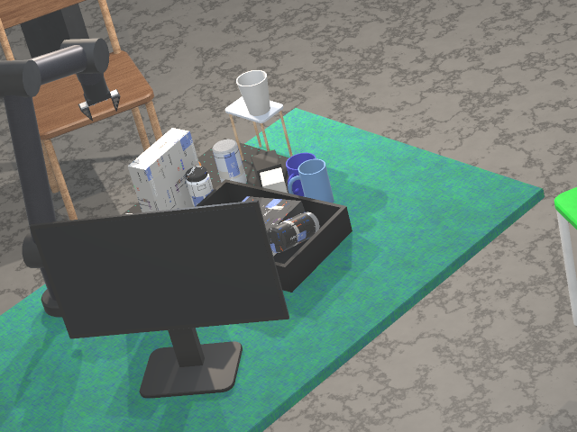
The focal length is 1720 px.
Input: Along the viewing direction, how far away is the can seen at (229, 161)? Round it. Say it as you would aloud.
Output: Four hundred forty-three centimetres.
Input: Report the point-to-point distance between the can seen at (229, 161) and point (23, 286). Round it. Say it as you would aloud.
Output: One hundred eighty-one centimetres.
Input: How far is the jar seen at (292, 231) from where the picture was taken? Round it. Say it as you would aloud.
Output: Four hundred nine centimetres.
Input: What's the distance to the mug seen at (314, 180) from the camera position? Round it. Say it as you would aloud.
Output: Four hundred twenty-seven centimetres.
Input: Can you tell if point (231, 170) is closer to the camera than the monitor seen at (167, 285)?
Output: No.
Input: Need the closer of point (459, 297) and point (35, 300) to the camera.
Output: Point (35, 300).
